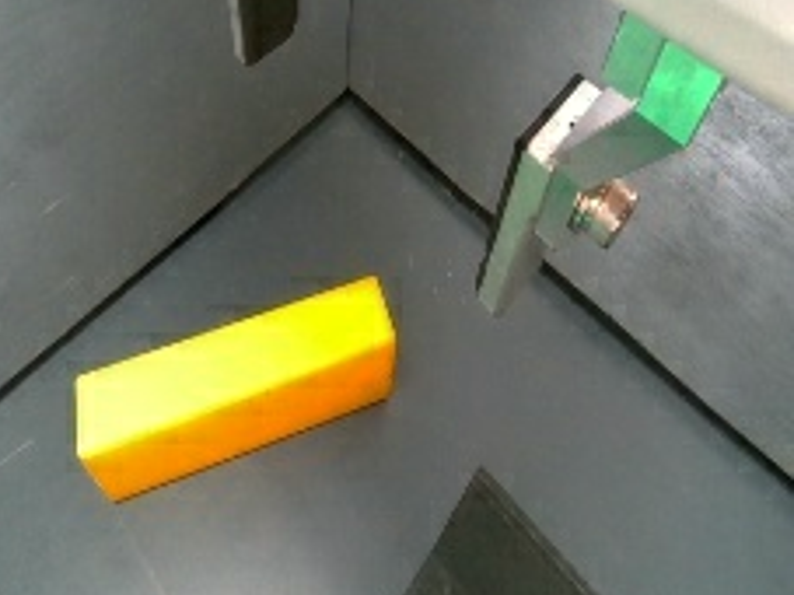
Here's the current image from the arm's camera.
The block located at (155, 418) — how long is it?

Approx. 14.8 cm

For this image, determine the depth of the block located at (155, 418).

Approx. 24.8 cm

